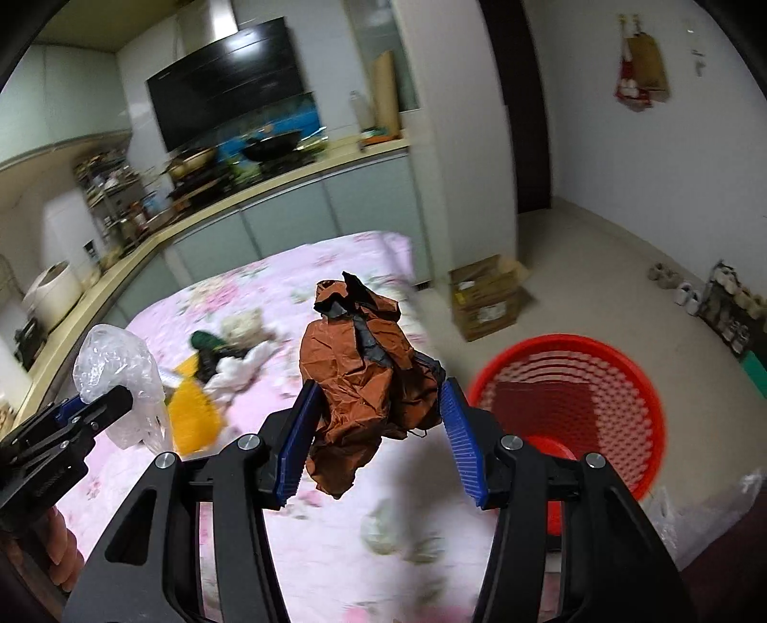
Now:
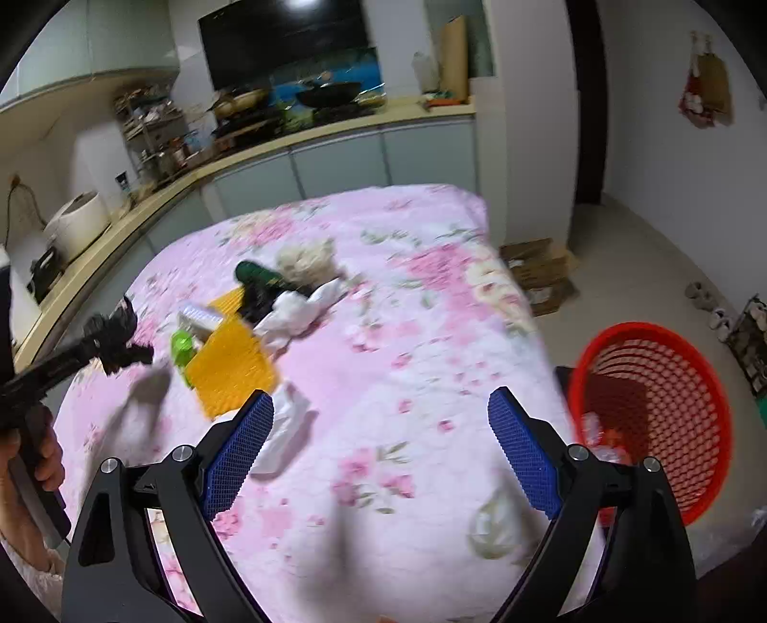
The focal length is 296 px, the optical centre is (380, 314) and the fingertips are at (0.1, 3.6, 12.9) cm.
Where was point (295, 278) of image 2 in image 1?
[235, 343]
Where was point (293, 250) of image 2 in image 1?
[232, 319]
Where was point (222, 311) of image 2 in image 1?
[184, 374]
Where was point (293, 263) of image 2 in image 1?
[232, 331]
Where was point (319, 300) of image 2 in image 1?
[252, 360]
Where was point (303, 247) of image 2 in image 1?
[239, 317]
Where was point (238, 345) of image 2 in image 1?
[194, 401]
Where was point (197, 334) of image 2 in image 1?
[167, 393]
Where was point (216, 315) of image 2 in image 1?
[180, 378]
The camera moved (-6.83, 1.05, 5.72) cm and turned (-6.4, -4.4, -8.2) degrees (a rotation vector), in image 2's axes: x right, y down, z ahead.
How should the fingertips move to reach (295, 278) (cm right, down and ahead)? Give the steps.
Match in image 1: (235, 343)
Lens distortion: too large to triangulate
Estimated depth ~ 30.1 cm
Right of the camera ~ -9.0 cm
Down from the camera ~ -3.8 cm
From the fingertips = (right, down, depth) - fingertips = (-9.0, -3.8, 30.1) - (0.1, 3.6, 12.9) = (-9.1, -7.4, 17.2) cm
Between the fingers? no
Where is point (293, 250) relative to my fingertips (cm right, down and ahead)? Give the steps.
Match in image 1: (232, 319)
Lens distortion: too large to triangulate
Estimated depth ~ 30.6 cm
Right of the camera ~ -9.5 cm
Down from the camera ~ -7.0 cm
From the fingertips = (right, down, depth) - fingertips = (-9.5, -7.0, 30.6) - (0.1, 3.6, 12.9) = (-9.6, -10.6, 17.7) cm
Between the fingers? no
